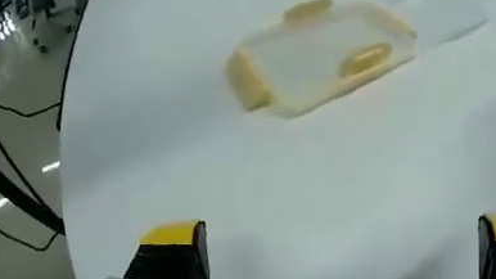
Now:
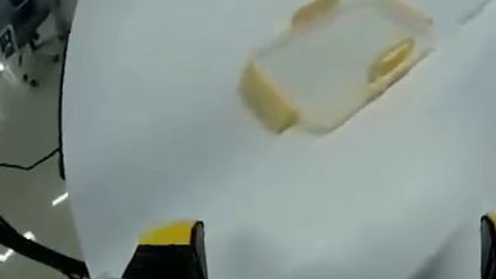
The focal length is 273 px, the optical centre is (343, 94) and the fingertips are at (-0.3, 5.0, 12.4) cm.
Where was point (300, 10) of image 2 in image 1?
[292, 9]
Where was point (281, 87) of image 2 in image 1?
[263, 73]
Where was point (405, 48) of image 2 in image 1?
[380, 51]
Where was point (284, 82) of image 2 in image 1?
[266, 70]
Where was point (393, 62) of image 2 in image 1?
[366, 62]
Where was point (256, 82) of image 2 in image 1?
[241, 67]
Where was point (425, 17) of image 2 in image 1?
[409, 29]
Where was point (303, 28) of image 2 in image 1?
[294, 27]
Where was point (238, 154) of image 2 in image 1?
[212, 125]
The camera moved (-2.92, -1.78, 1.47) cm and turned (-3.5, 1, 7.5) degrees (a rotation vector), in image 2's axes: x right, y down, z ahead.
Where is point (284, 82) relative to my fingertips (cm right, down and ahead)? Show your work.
In image 1: (266, 70)
Lens distortion: too large to triangulate
Depth by eye ≈ 22.8 cm
Right of the camera = (x - centre x) × depth / focal length = (284 - 343) × 22.8 / 273 = -4.9 cm
Down from the camera = (y - centre y) × depth / focal length = (82 - 94) × 22.8 / 273 = -1.0 cm
From the fingertips = (right, down, depth) - fingertips = (-4.9, -1.0, 22.8) - (-0.3, 5.0, 12.4) = (-4.6, -6.0, 10.4) cm
Between the fingers? no
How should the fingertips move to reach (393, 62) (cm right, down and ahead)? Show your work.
In image 1: (366, 62)
Lens distortion: small
Corrected for the turn = (366, 62) rotated by (3.5, -1, -7.5) degrees = (356, 43)
Shift in x = 356 - 393 = -37 px
Pixels from centre = 356 - 343 = 13 px
Depth = (focal length × move right - pixels from centre × move ahead) / shift = (273 × (-2.92) - 13 × 1.47) / (-37) = (-797.16 - 19.11) / (-37) = -816.27 / (-37) = 22.1 cm
Right of the camera = (x - centre x) × depth / focal length = (393 - 343) × 22.1 / 273 = 4.0 cm
Down from the camera = (y - centre y) × depth / focal length = (62 - 94) × 22.1 / 273 = -2.6 cm
From the fingertips = (right, down, depth) - fingertips = (4.0, -2.6, 22.1) - (-0.3, 5.0, 12.4) = (4.3, -7.6, 9.7) cm
Between the fingers? no
